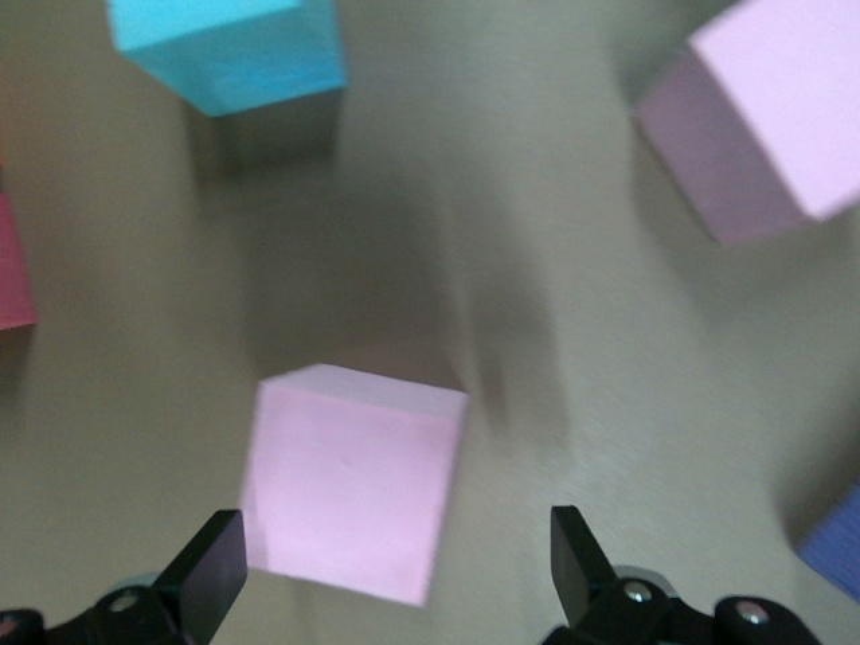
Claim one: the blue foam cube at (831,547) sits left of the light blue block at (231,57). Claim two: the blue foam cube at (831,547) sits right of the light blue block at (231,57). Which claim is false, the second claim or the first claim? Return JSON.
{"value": "the first claim"}
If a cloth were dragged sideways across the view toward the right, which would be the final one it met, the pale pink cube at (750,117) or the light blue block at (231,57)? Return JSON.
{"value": "the pale pink cube"}
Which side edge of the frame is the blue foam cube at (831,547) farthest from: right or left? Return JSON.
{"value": "left"}
